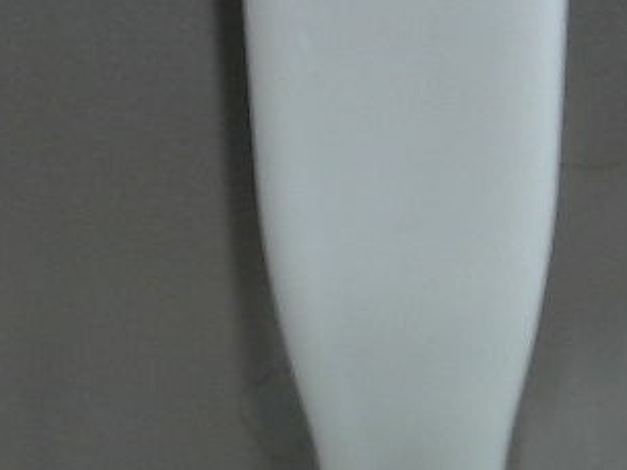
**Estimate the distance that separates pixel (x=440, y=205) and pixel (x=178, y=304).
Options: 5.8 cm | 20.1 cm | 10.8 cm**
5.8 cm

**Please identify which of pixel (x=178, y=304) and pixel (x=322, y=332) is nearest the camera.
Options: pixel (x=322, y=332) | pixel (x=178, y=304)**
pixel (x=322, y=332)

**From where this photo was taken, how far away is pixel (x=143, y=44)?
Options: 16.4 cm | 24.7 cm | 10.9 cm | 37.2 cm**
16.4 cm

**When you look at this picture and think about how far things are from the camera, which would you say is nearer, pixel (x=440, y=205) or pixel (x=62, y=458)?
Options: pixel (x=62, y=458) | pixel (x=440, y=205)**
pixel (x=440, y=205)

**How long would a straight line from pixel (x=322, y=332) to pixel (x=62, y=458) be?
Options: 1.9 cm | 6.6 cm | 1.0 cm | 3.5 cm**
6.6 cm

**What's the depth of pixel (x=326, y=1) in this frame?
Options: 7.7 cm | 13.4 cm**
13.4 cm

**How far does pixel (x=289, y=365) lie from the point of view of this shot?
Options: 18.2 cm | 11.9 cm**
18.2 cm

